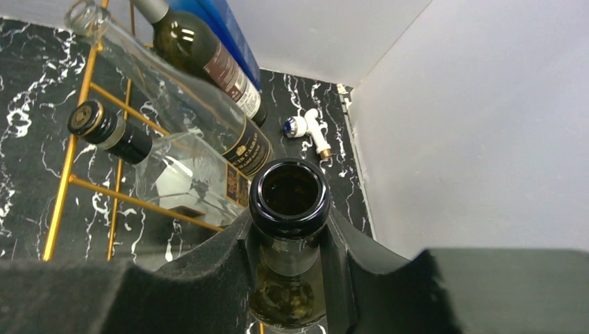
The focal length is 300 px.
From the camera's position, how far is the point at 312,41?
58.8 cm

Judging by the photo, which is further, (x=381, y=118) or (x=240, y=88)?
(x=381, y=118)

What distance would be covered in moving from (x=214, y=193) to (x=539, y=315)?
11.44 inches

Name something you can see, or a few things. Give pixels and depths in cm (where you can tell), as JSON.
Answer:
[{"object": "gold wine rack", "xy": [139, 199]}, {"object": "dark green wine bottle", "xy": [288, 212]}, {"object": "long clear bottle", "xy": [173, 97]}, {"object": "black cap", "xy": [131, 141], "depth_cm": 23.4}, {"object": "reddish label", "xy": [224, 71], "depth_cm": 39.1}]

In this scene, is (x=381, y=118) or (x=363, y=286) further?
(x=381, y=118)

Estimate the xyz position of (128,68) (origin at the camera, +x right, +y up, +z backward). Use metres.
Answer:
(-0.150, 0.091, -0.269)

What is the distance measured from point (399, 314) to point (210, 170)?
0.893 ft

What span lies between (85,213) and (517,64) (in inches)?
22.75

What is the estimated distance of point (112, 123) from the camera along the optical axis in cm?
21.7

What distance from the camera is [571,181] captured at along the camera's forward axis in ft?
1.033

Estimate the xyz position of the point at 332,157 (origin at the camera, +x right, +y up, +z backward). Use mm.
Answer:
(73, 24, -590)

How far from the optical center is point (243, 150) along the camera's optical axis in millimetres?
387

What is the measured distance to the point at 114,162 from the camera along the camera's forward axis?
1.381 feet

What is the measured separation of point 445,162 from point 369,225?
177mm

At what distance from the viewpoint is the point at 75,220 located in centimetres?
37.2

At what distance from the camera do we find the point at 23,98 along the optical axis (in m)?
0.408

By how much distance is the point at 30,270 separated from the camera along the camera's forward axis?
3.3cm

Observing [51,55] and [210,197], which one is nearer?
[210,197]
